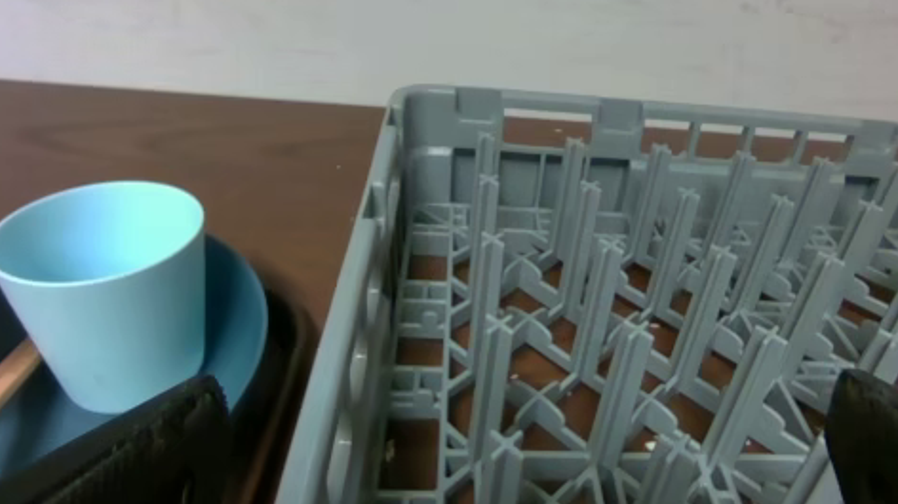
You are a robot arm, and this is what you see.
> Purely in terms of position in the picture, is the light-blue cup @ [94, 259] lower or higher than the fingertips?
higher
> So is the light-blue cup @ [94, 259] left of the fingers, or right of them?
left
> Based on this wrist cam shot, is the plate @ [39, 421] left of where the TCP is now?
yep
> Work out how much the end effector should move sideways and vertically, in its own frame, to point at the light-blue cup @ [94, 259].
19.2cm to the left, 6.9cm down
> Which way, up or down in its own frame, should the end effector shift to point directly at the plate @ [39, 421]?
down
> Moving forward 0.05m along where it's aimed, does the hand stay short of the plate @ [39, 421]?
yep
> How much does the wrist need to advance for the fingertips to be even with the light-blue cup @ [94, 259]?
approximately 16.9cm
